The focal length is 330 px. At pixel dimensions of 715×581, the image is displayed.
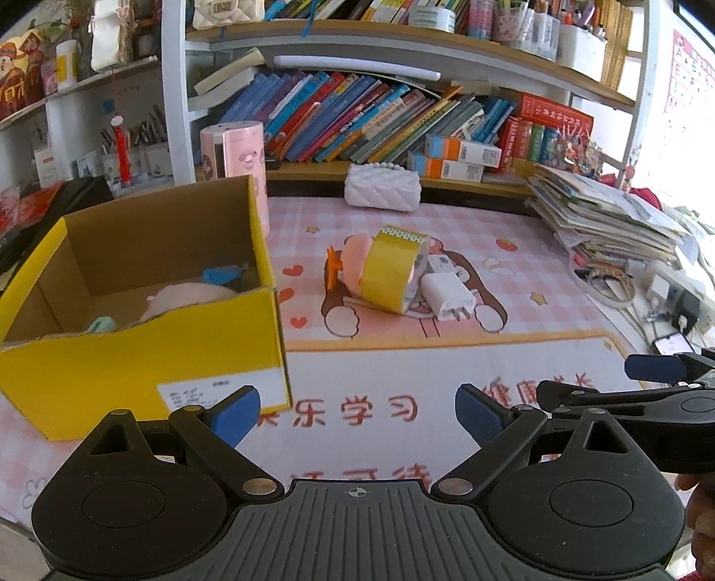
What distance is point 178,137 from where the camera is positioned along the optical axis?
484 millimetres

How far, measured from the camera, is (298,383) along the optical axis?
27.0 cm

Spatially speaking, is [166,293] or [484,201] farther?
[484,201]

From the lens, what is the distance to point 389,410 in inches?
10.09

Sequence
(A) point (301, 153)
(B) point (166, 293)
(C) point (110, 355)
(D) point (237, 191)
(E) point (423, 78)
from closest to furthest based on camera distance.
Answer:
(C) point (110, 355)
(B) point (166, 293)
(D) point (237, 191)
(E) point (423, 78)
(A) point (301, 153)

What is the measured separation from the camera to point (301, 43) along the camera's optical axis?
497 millimetres

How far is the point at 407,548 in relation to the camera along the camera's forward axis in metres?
0.04

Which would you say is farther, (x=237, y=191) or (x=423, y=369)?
(x=237, y=191)

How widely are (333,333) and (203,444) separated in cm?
24.6

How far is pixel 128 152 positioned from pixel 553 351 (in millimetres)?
952

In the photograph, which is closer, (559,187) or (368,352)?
(368,352)

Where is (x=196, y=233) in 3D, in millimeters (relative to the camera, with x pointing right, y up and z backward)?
(-183, 84, -338)

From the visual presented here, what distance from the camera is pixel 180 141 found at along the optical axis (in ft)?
1.61

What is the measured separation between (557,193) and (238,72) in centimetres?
60.6

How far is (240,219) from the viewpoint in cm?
34.6

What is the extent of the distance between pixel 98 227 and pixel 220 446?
356mm

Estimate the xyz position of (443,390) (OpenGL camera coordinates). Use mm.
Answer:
(72, -70, -275)

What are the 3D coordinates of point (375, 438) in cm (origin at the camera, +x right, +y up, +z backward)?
(1.2, -9.7, -23.6)

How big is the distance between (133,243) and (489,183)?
2.066 feet

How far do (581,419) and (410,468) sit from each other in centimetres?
16.6

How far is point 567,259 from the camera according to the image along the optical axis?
483 millimetres

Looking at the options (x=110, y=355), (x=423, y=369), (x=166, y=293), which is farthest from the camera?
(x=423, y=369)

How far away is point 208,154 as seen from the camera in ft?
1.14
